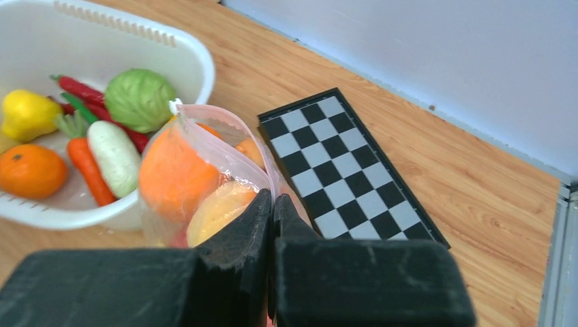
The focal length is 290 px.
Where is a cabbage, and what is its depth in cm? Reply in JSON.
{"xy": [139, 93], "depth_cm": 41.3}
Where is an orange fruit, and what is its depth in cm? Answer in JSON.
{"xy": [33, 166], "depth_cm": 38.0}
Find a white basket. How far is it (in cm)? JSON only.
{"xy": [77, 39], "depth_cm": 44.7}
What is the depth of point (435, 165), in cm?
51.7
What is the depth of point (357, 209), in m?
0.425
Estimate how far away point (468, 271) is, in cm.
43.7
